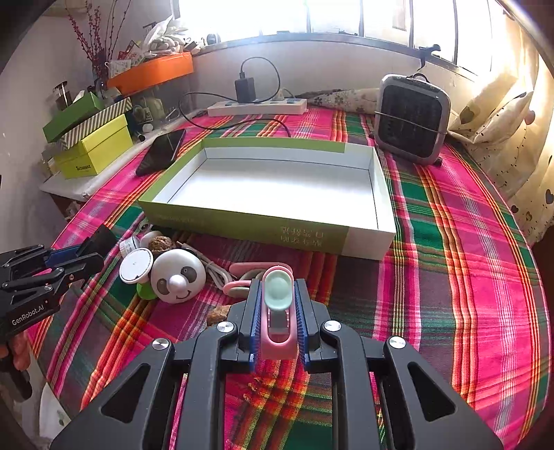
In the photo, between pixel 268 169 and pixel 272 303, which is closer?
pixel 272 303

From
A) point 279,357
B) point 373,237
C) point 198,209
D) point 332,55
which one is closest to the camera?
point 279,357

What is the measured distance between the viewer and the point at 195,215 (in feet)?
0.613

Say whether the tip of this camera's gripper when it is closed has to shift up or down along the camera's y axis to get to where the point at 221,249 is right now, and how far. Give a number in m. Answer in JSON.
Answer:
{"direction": "up", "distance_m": 0.021}

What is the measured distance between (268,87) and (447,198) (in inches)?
21.59

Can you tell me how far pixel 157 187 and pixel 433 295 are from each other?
300mm

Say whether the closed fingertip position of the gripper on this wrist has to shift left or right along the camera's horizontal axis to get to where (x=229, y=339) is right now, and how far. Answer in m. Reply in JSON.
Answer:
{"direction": "left", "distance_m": 0.019}

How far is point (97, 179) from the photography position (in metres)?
0.340

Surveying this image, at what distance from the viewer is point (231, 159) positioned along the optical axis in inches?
11.57

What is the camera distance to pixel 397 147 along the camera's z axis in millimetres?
276

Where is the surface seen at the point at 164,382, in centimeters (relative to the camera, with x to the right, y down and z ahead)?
(-3.6, 5.0, 5.0)

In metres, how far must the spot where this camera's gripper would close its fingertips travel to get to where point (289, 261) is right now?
0.047

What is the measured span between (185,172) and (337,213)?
200 millimetres

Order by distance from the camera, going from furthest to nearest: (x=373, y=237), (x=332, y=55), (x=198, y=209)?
1. (x=332, y=55)
2. (x=198, y=209)
3. (x=373, y=237)

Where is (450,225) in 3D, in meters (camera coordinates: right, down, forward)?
(0.202, -0.008, 0.184)

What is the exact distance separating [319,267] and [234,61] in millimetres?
644

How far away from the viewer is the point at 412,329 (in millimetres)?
121

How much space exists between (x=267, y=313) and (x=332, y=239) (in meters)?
0.082

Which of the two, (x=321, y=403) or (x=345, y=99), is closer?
(x=321, y=403)

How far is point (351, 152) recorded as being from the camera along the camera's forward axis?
24.4 centimetres

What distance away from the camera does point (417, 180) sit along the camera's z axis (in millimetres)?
244

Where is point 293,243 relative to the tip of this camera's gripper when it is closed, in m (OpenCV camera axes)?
(0.014, -0.027, 0.046)

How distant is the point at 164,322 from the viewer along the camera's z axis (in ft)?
0.458

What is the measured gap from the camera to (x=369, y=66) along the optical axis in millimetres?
390

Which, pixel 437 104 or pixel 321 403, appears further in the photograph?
pixel 437 104

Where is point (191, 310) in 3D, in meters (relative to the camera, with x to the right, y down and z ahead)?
(-0.065, 0.061, 0.147)

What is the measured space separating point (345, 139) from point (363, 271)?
0.263 m
